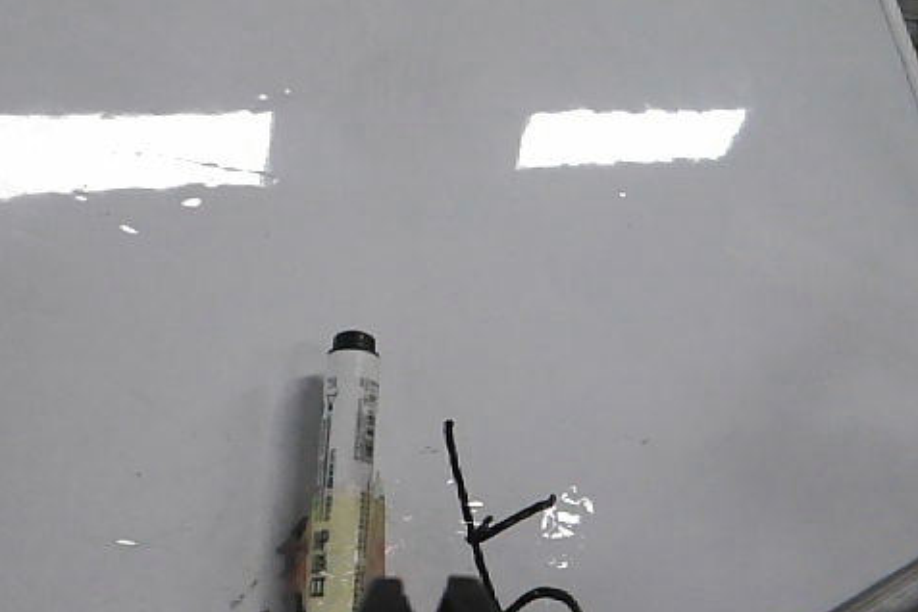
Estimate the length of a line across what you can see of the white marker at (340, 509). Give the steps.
True size ≈ 2.2 cm
Edges: (311, 506), (382, 514)
Apparent size = √((382 - 311)² + (514 - 506)²) = 71 px
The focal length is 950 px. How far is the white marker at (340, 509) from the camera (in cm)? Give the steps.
Distance from the camera = focal length × true size / apparent size = 950 × 2.2 / 71 = 29.4 cm
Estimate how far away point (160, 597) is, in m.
0.249
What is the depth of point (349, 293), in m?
0.304
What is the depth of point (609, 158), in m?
0.395
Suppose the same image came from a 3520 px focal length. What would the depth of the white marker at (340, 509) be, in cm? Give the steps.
Distance from the camera = focal length × true size / apparent size = 3520 × 2.2 / 71 = 109.1 cm
